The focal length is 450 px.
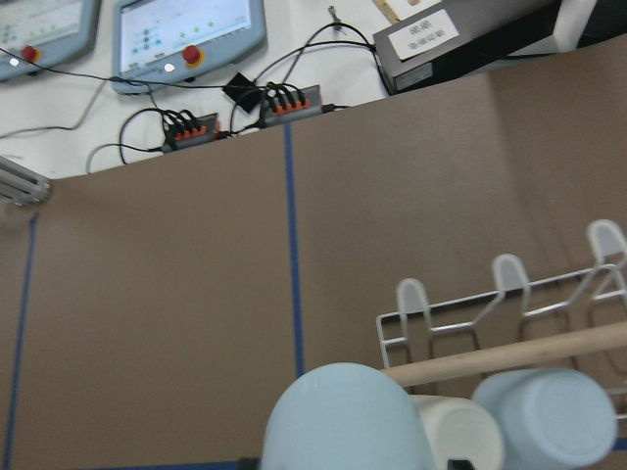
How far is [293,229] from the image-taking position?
540mm

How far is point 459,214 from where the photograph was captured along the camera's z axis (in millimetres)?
487

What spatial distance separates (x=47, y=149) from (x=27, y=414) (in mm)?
497

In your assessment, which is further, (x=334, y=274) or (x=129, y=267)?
(x=129, y=267)

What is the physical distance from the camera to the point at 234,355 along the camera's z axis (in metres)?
0.518

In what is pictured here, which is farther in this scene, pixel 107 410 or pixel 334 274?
pixel 107 410

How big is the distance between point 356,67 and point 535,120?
0.302 meters

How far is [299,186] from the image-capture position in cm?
55.4

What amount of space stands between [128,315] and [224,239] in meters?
0.158

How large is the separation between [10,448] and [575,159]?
751mm

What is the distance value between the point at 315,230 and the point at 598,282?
0.291m

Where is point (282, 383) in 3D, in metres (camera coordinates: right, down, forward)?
(-0.035, 0.163, 0.492)

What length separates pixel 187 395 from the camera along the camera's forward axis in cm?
52.1

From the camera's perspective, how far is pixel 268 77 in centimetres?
74.0

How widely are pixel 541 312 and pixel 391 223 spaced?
173 millimetres

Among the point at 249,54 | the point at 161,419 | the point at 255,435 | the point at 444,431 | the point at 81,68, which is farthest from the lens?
the point at 81,68

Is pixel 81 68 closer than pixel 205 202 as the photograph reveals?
No

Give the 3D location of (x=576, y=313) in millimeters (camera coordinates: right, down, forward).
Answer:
(247, 76, 427)

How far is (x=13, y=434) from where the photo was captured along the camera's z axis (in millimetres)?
576

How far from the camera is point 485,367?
0.281 meters

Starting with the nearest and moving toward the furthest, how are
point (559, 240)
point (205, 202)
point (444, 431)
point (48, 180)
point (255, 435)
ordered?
point (444, 431) → point (559, 240) → point (255, 435) → point (205, 202) → point (48, 180)

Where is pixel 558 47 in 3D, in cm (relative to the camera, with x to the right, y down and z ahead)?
(32.9, -25.1, 60.8)

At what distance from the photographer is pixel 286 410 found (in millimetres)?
214
